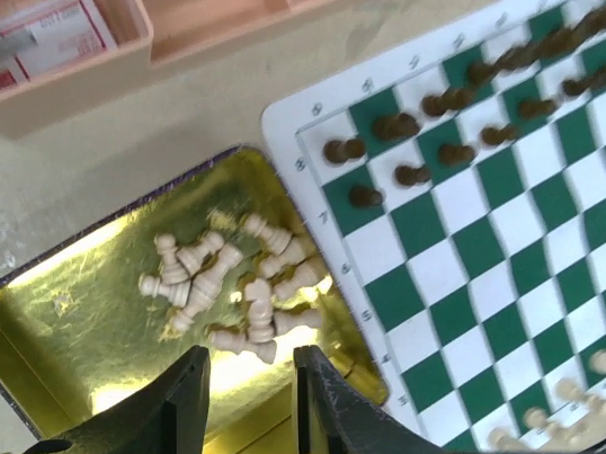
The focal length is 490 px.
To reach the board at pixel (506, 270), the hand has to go right.
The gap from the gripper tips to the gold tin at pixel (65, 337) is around 0.172 metres.
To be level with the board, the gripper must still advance 0.164 metres.
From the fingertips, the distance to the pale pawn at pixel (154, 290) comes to 0.144 metres.
